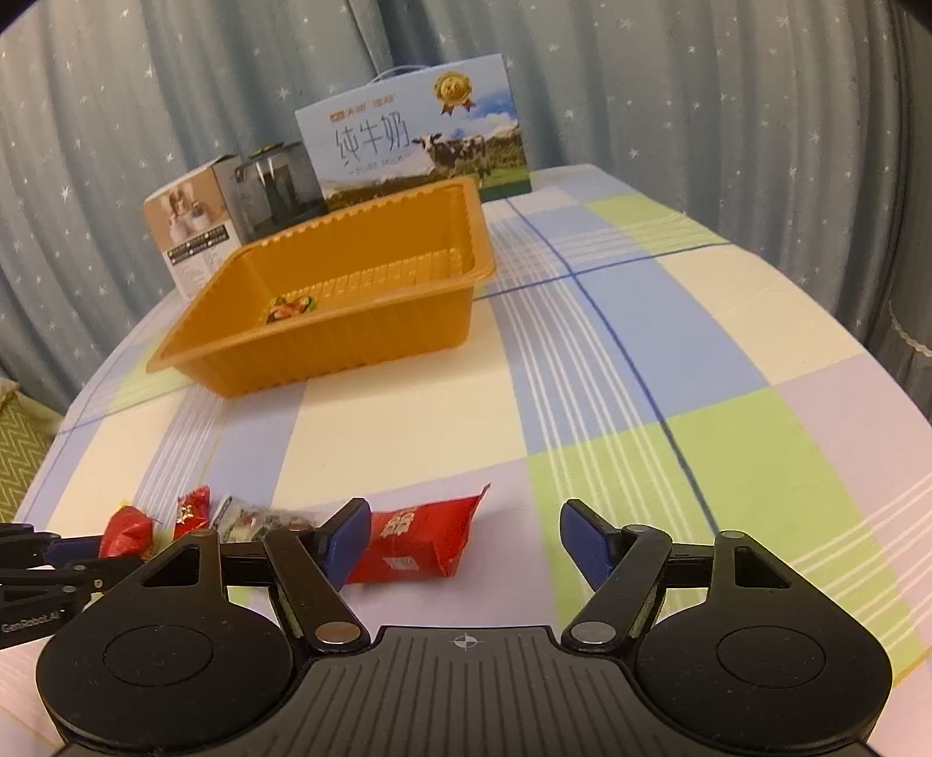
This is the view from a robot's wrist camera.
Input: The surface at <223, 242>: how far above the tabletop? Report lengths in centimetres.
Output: 6.5
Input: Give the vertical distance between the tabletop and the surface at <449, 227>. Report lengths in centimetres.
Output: 3.1
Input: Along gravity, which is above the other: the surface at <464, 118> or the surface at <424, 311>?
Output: surface at <464, 118>
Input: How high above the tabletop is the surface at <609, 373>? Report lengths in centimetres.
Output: 0.0
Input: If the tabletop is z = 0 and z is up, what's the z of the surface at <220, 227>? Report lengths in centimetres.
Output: 8.8
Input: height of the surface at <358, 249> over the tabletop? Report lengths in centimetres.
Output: 3.2
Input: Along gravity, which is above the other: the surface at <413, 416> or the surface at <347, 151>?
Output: surface at <347, 151>
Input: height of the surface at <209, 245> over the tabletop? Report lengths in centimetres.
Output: 7.0
